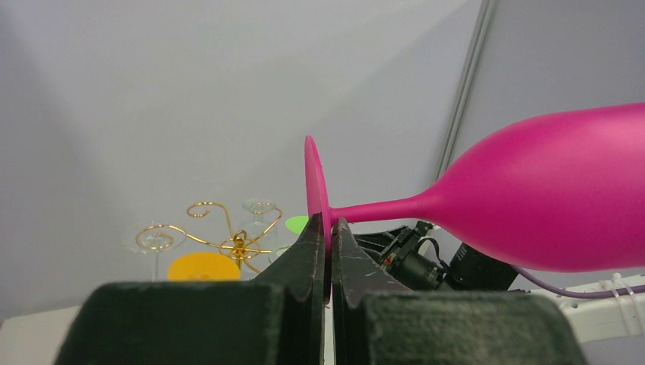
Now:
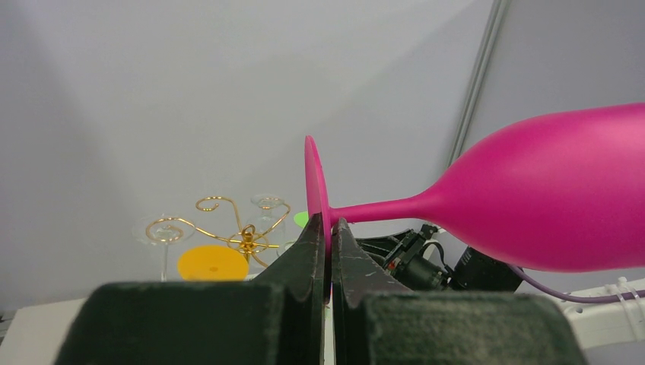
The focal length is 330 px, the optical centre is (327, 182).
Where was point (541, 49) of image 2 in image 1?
[528, 51]
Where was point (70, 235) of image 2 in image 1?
[58, 243]
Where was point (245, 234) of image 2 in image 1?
[236, 240]
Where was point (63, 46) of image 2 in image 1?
[48, 52]
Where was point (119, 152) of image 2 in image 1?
[108, 158]
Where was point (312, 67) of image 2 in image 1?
[303, 71]
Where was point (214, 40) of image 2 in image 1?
[204, 45]
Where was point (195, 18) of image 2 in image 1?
[183, 23]
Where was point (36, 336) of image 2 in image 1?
[22, 348]
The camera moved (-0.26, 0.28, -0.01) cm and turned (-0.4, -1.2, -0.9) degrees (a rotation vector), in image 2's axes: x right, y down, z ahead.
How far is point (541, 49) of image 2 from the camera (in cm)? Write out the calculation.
Same point in image 1: (528, 51)
Lens distortion: small
Corrected for the turn = (528, 51) rotated by (0.4, 1.2, 0.9) degrees = (540, 50)
Shift in x = 540 − 541 = -1 px, too small to triangulate
Estimated depth ≈ 85.8 cm
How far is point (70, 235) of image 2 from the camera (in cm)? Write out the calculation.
Same point in image 1: (58, 243)
Lens distortion: small
Corrected for the turn = (58, 243) rotated by (0.4, 1.2, 0.9) degrees = (69, 236)
Shift in x = 69 − 70 = -1 px, too small to triangulate
Estimated depth ≈ 68.0 cm
